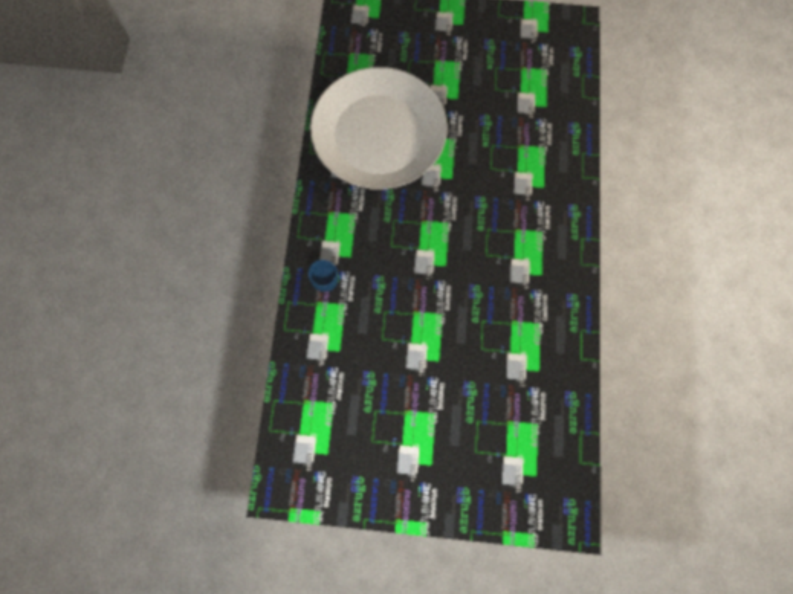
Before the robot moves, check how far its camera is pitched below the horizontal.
~76 deg
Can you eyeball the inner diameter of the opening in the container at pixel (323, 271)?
~4.9cm
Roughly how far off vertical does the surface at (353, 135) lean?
~90 deg
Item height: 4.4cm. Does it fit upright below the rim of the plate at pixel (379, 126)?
no
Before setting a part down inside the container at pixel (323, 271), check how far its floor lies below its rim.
~3.0cm
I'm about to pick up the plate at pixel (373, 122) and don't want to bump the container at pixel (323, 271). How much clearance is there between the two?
~16.4cm
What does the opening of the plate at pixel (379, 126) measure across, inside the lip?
~27.1cm
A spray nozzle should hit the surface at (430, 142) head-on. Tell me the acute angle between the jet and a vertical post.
~32 deg
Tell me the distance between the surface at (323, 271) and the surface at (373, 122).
~33.6cm
